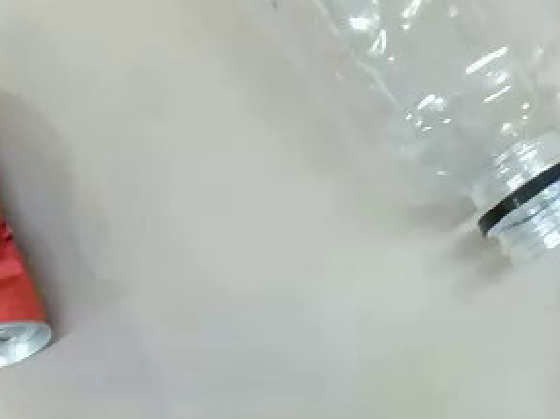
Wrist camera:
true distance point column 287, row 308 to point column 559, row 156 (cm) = 11
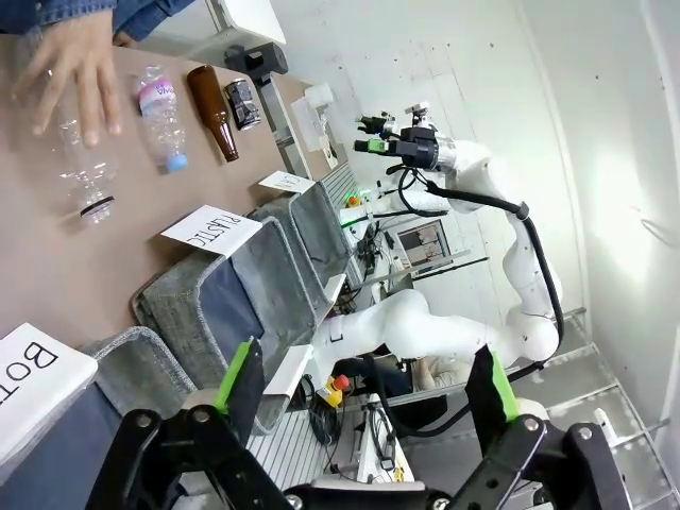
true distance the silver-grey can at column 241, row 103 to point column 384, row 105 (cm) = 219
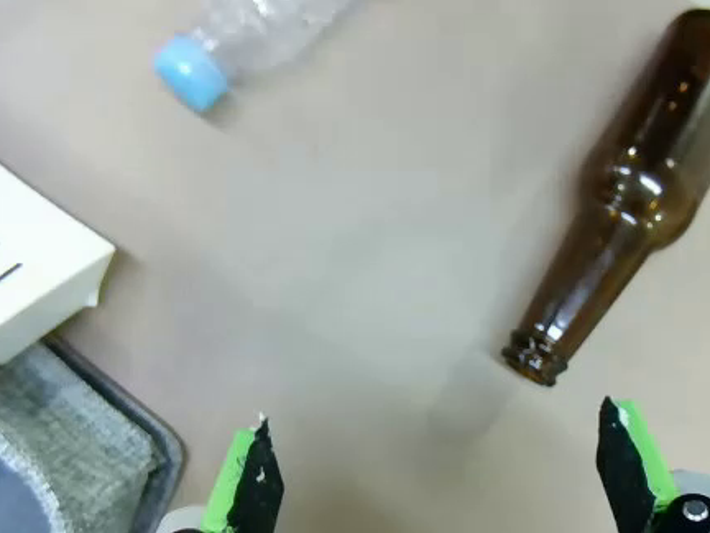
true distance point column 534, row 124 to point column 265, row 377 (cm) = 17
